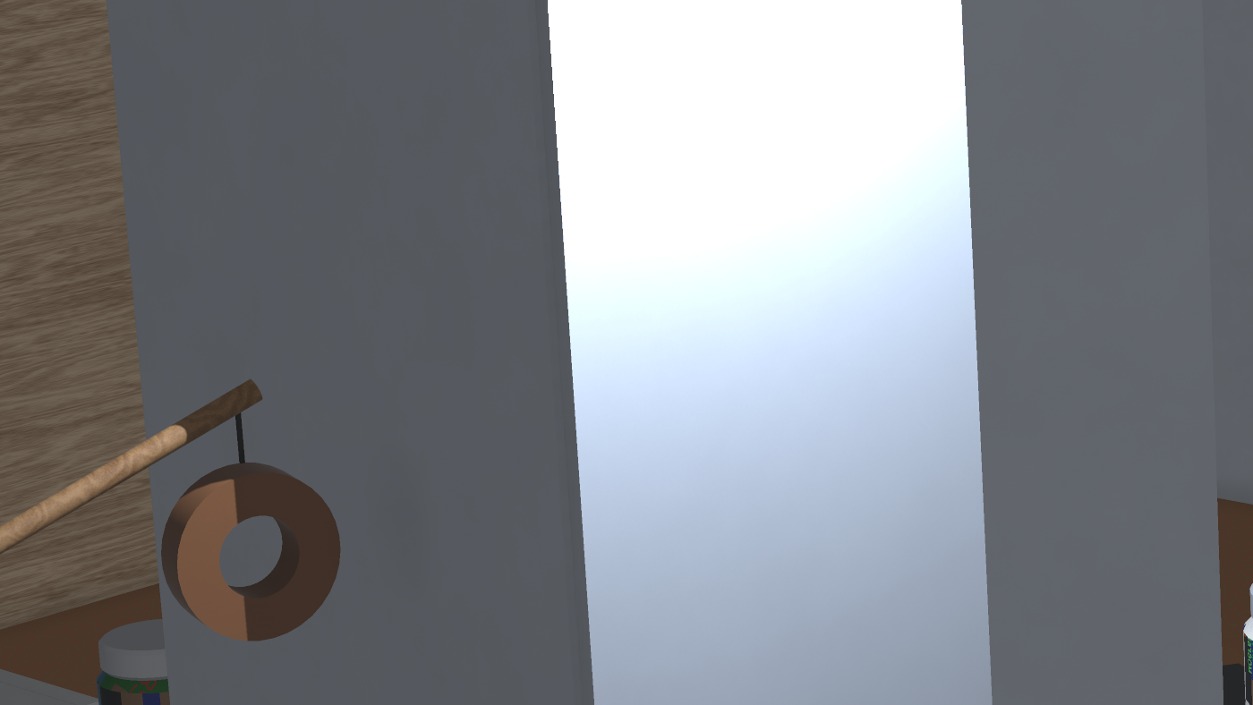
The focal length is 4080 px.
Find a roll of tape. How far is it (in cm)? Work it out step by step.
Location: (294, 570)
Opposite edges: (175, 504), (325, 598)
Span in the image = sqrt((325 - 175)^2 + (598 - 504)^2) = 177 px
Real span ≈ 6.8 cm
Depth = focal length * real span / span in the image = 4080 * 6.8 / 177 = 156.7 cm
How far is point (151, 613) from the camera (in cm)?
510.8
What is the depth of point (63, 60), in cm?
504.2
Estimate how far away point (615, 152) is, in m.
1.46
